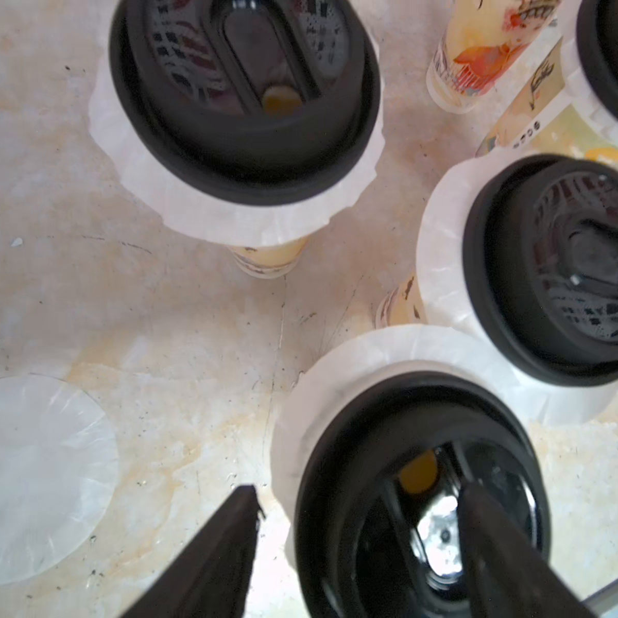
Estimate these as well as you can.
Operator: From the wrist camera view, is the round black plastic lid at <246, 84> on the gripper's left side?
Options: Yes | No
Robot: Yes
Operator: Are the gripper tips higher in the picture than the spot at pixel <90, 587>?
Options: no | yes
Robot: yes
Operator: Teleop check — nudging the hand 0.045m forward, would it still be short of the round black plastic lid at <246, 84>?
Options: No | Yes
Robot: Yes
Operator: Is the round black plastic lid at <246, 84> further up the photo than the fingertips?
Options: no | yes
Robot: yes
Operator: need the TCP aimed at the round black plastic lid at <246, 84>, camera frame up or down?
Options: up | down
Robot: up
